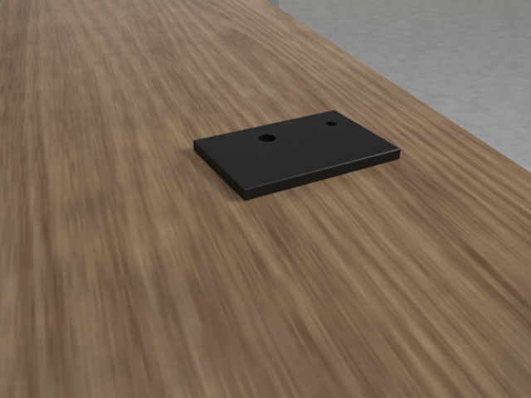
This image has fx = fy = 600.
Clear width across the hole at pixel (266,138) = 1.4 cm
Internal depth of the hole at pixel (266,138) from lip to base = 0.5 cm
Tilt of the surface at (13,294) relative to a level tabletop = 0 deg
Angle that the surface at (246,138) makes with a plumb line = 90 deg
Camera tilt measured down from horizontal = 31 deg
